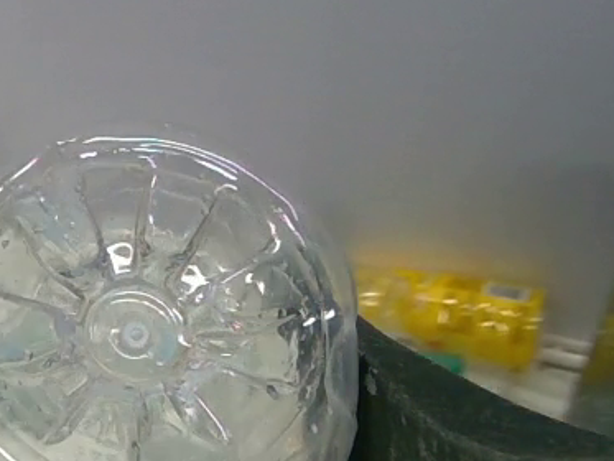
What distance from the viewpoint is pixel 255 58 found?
1.796 ft

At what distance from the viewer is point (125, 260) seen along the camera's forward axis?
10.7 centimetres

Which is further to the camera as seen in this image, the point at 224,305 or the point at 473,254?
the point at 473,254

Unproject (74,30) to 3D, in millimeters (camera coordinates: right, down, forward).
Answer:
(-194, -168, 570)

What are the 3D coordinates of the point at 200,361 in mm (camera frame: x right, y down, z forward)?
(-16, 19, 104)

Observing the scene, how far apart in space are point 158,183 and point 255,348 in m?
0.03

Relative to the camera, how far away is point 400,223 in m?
0.64

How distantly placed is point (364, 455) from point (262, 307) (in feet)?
0.08

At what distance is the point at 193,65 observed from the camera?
1.862 feet

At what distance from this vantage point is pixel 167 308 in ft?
0.35

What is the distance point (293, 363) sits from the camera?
10.7cm

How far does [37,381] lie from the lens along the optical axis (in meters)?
0.10

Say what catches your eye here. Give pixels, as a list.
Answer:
- clear plastic bottle [130,341]

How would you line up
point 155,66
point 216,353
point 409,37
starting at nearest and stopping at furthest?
point 216,353 < point 409,37 < point 155,66

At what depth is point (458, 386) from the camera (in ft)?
0.31

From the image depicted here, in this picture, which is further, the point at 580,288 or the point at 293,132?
the point at 580,288

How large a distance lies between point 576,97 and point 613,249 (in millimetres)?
147

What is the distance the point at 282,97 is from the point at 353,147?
7.0 centimetres
